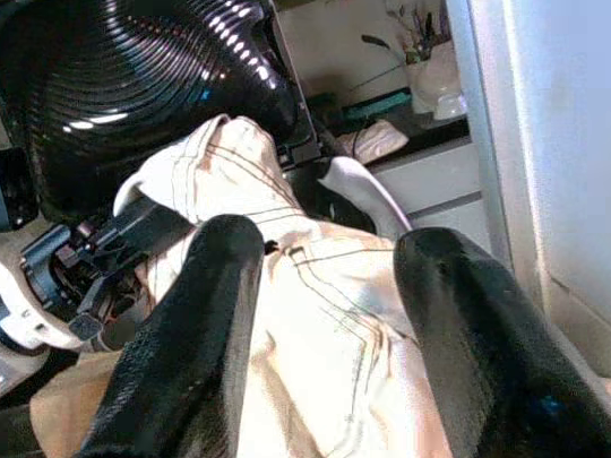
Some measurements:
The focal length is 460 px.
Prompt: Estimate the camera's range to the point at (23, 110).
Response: 71.5 cm, roughly.

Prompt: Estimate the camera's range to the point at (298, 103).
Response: 74.7 cm, roughly.

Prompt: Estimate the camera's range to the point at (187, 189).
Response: 24.7 cm, roughly.

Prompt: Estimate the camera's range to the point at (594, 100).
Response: 22.8 cm, roughly.

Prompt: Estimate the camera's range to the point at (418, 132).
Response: 106.8 cm, roughly.

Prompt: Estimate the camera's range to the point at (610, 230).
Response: 24.6 cm, roughly.

